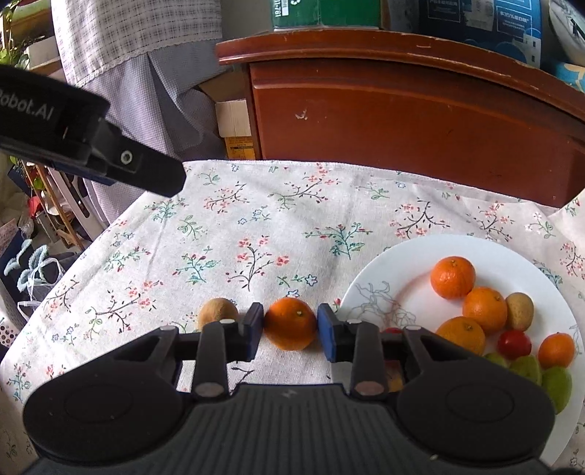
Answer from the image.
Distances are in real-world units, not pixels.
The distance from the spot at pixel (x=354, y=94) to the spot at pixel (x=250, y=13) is 0.571 m.
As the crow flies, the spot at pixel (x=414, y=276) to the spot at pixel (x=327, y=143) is 0.183 m.
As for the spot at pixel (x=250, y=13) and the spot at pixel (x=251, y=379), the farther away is the spot at pixel (x=250, y=13).
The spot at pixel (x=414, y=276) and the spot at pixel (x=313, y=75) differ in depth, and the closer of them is the spot at pixel (x=414, y=276).
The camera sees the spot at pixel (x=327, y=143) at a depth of 0.292 m.
